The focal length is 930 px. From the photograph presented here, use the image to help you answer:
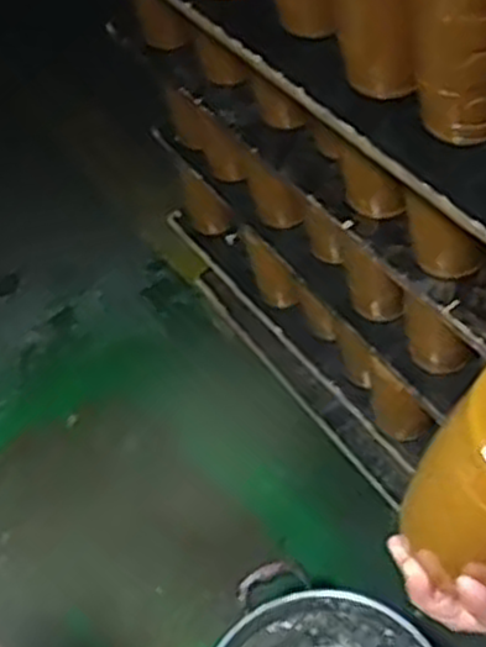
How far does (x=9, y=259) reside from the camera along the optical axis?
1877 millimetres

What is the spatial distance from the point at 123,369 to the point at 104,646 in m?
0.486

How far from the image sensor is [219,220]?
4.988 ft

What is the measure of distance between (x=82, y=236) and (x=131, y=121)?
0.315m

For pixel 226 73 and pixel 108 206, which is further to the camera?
pixel 108 206

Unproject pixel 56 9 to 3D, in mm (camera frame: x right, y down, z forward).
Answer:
(-293, -492, 1443)

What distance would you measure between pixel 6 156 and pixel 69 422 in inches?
19.65

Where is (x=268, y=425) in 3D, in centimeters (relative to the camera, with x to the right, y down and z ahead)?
(4.5, 17.0, 158.4)

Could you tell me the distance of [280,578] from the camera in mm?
1257

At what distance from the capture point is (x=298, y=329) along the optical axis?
1.377 meters

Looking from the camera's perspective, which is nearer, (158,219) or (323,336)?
(323,336)

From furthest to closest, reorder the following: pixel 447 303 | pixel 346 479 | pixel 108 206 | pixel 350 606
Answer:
pixel 108 206 > pixel 346 479 > pixel 350 606 > pixel 447 303

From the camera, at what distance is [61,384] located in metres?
1.797

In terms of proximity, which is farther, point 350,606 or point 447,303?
point 350,606

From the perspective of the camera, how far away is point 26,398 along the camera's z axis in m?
1.789

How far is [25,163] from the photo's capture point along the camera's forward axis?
1.724 meters

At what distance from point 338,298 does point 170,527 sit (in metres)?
0.606

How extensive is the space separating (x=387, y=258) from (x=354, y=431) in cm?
60.0

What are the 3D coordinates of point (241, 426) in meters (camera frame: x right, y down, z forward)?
(-0.001, 0.174, 1.607)

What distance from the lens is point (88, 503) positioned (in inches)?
62.06

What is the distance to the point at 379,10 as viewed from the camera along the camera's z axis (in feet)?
2.260

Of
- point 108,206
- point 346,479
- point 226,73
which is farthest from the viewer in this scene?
point 108,206

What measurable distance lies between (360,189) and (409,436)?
40.4 cm
